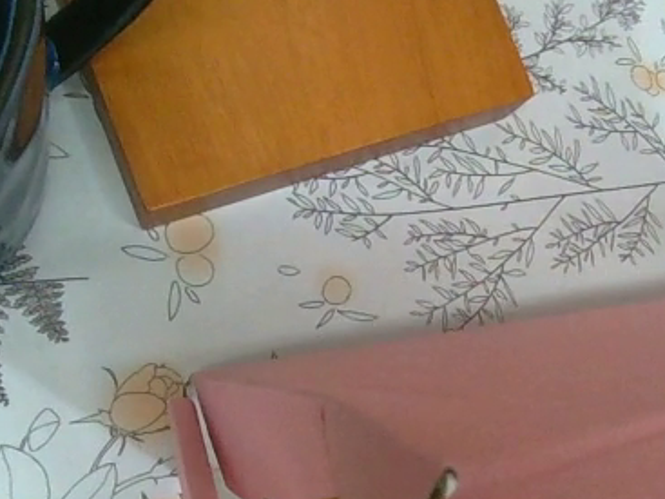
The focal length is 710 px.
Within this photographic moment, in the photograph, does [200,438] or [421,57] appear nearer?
[200,438]

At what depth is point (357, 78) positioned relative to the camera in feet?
0.637

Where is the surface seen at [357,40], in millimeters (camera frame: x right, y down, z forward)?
(7, -57, 197)

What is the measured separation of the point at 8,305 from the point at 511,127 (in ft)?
0.516

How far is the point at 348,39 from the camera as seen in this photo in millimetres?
196

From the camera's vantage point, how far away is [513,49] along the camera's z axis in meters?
0.213

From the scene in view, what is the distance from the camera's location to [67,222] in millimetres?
180

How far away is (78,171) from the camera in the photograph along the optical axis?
0.602 ft

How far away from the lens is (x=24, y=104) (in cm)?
10.4

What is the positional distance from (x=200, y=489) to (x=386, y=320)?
6.8cm

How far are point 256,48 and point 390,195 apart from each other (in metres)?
0.057

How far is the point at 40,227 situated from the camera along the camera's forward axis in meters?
0.178

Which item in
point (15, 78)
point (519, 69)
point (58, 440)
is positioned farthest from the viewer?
point (519, 69)

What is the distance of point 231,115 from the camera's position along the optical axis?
0.181 metres

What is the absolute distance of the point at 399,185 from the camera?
212mm

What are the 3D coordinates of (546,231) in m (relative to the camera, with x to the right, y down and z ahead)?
(0.068, -0.006, 0.225)

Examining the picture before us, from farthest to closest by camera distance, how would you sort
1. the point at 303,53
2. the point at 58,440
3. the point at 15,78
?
the point at 303,53, the point at 58,440, the point at 15,78

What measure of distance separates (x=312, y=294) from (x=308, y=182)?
0.106ft

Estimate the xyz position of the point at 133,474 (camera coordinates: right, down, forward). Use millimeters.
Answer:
(-49, 55, 172)

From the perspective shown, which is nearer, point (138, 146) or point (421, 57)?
point (138, 146)

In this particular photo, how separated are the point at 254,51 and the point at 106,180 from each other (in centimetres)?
5.1

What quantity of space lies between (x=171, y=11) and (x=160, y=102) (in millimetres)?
25
